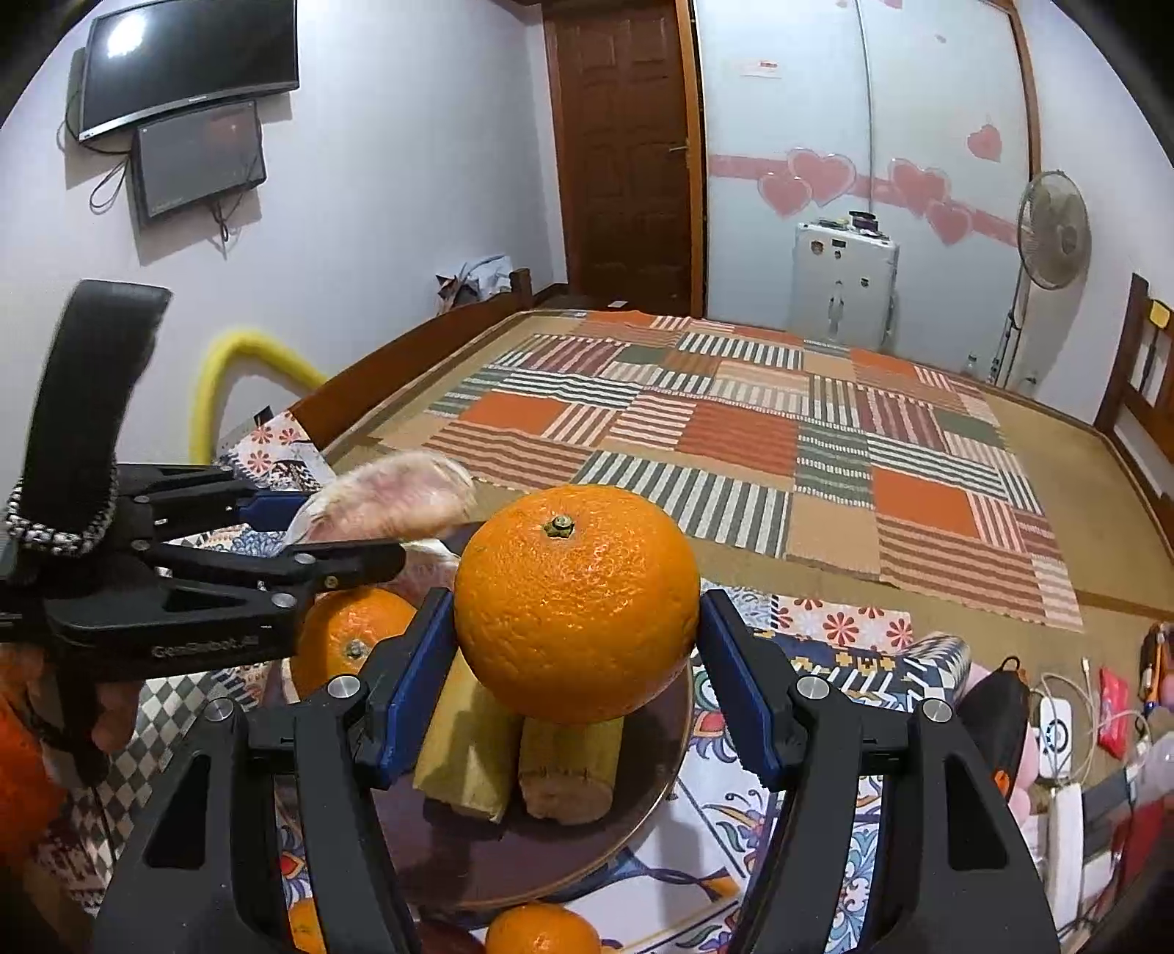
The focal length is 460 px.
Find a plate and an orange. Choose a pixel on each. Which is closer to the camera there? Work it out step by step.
Plate: at (450, 859), depth ≈ 11.5 cm
Orange: at (577, 588), depth ≈ 9.3 cm
Compare the depths: 9.3 < 11.5
Closer: orange
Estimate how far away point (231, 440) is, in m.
1.060
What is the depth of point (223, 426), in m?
1.021
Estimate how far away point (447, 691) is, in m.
0.150
